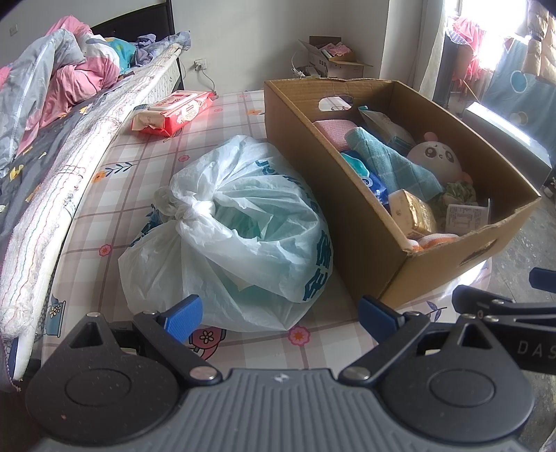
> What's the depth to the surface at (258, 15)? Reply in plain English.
Looks like 139.7 cm.
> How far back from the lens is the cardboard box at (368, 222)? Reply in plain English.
The cardboard box at (368, 222) sits about 20.1 cm away.
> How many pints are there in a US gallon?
8 pints
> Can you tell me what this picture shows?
A robot's black gripper faces a cluttered indoor scene with a knotted plastic bag, an open carton filled with soft toys and other items, and piles of fabric around the edges.
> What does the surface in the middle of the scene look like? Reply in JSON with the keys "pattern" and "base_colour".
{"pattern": "checked with flowers", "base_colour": "pale pink"}
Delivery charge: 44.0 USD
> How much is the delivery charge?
44.0 USD
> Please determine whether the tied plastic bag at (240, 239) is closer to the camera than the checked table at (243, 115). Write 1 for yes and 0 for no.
1
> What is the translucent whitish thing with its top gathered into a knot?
It is a tied plastic bag.
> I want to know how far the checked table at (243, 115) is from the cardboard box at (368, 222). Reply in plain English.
The distance is about 46.8 cm.
